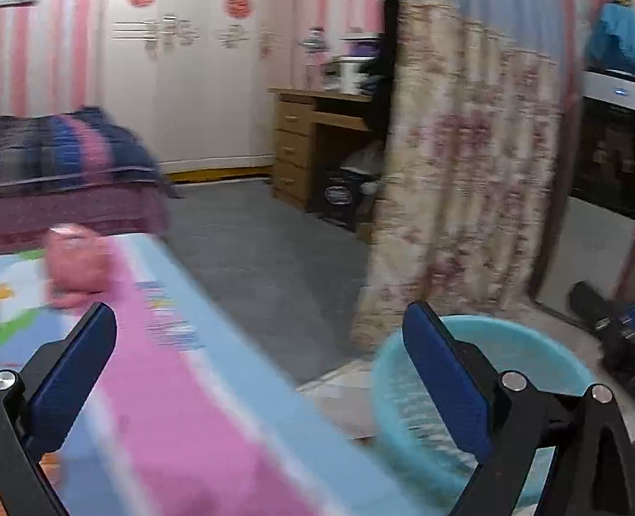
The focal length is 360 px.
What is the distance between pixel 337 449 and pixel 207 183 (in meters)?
2.567

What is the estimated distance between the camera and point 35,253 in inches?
16.29

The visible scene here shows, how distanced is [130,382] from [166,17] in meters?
2.568

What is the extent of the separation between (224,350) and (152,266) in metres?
0.188

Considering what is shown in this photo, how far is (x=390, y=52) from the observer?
1286 millimetres

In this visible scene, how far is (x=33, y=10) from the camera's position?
165.8 centimetres

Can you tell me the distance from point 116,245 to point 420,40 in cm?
72.8

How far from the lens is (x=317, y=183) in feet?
7.160

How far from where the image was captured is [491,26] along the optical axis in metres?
0.734

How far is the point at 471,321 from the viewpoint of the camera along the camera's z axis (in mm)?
405

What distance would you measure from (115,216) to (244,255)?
2.239ft

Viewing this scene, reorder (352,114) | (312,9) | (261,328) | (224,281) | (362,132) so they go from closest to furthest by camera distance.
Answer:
1. (261,328)
2. (224,281)
3. (352,114)
4. (362,132)
5. (312,9)

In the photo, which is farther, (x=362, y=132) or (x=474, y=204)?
(x=362, y=132)

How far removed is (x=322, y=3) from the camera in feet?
7.672

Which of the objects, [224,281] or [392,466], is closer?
[392,466]

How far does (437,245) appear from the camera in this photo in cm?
92.7

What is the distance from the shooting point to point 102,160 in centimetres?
96.3

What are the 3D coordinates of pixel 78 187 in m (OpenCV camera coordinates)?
(-0.719, -0.197, 0.914)

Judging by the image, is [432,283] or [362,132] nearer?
[432,283]

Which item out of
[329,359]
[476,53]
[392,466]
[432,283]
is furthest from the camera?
[329,359]

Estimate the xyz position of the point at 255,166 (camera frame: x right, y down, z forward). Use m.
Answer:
(-0.497, -0.743, 2.866)

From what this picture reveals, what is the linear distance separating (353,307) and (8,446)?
1.339 meters

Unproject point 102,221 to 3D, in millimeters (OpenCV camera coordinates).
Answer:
(-675, -101, 1002)
